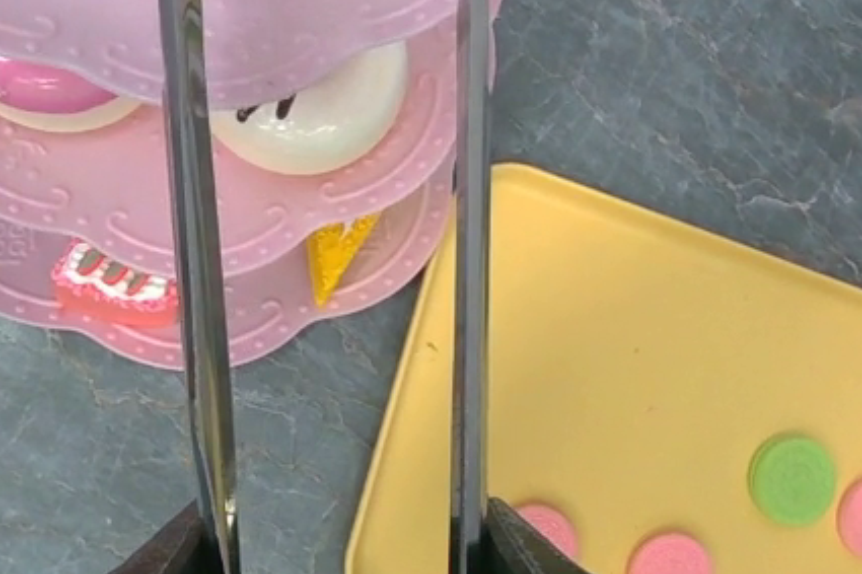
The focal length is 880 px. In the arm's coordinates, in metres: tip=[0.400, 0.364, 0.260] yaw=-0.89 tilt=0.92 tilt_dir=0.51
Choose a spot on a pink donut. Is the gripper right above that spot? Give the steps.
Pink donut: pixel (43, 96)
Spot straight below the gripper: (232, 459)
Error right in the picture ≈ -0.062 m
Error up in the picture ≈ 0.107 m
Picture right, in the arm's axes = (cos(yaw), sin(yaw)) = (cos(-0.89), sin(-0.89)) = (0.629, -0.777)
Picture up, in the arm's axes = (-sin(yaw), cos(yaw)) = (0.777, 0.629)
Move = error right * picture right + error up * picture up = -0.062 * (0.629, -0.777) + 0.107 * (0.777, 0.629) = (0.044, 0.115) m
New position = tip + move = (0.400, 0.364) + (0.044, 0.115) = (0.444, 0.479) m
Length of the move = sqrt(0.044^2 + 0.115^2) = 0.123 m
Lined up (within 0.02 m)? 0.123 >= 0.02, so no
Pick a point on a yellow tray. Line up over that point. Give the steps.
Yellow tray: pixel (676, 347)
Spot straight below the gripper: (232, 459)
Error right in the picture ≈ 0.214 m
Error up in the picture ≈ 0.051 m
Picture right, in the arm's axes = (cos(yaw), sin(yaw)) = (cos(-0.89), sin(-0.89)) = (0.629, -0.777)
Picture up, in the arm's axes = (-sin(yaw), cos(yaw)) = (0.777, 0.629)
Move = error right * picture right + error up * picture up = 0.214 * (0.629, -0.777) + 0.051 * (0.777, 0.629) = (0.174, -0.134) m
New position = tip + move = (0.400, 0.364) + (0.174, -0.134) = (0.574, 0.230) m
Length of the move = sqrt(0.174^2 + (-0.134)^2) = 0.220 m
Lined up already (within 0.02 m)? 0.220 >= 0.02, so no
